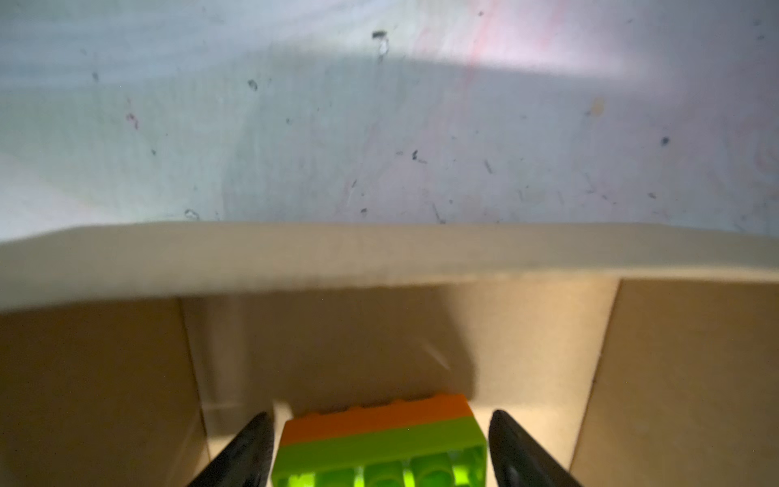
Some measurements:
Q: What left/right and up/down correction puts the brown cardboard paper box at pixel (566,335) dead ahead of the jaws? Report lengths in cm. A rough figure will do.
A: Right: 8 centimeters and up: 1 centimeter.
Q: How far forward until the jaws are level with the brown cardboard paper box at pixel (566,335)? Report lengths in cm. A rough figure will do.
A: 3 centimeters.
